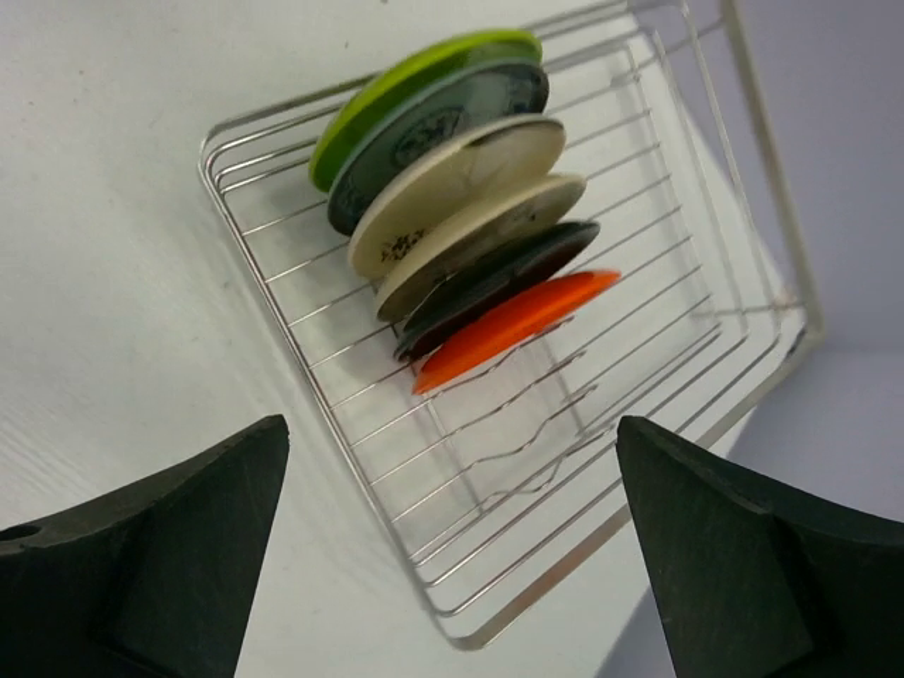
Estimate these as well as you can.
<question>Find the true width of the orange plate at pixel (x=516, y=328). Measure in metres.</question>
<answer>0.022 m.</answer>
<question>I'd like the real length of the orange plate at pixel (x=516, y=328), please. Measure in metres.</question>
<answer>0.118 m.</answer>
<question>How far away does the orange plate at pixel (x=516, y=328) sit from the point where this was shot, in metres?</question>
<answer>0.287 m.</answer>
<question>Is the rack at pixel (x=678, y=353) nearer to the camera than the green plate at pixel (x=424, y=78), or the other way round?</question>
<answer>The green plate.</answer>
<question>In the actual world, the orange plate at pixel (x=516, y=328) is how far from the green plate at pixel (x=424, y=78), in metres?</question>
<answer>0.128 m.</answer>
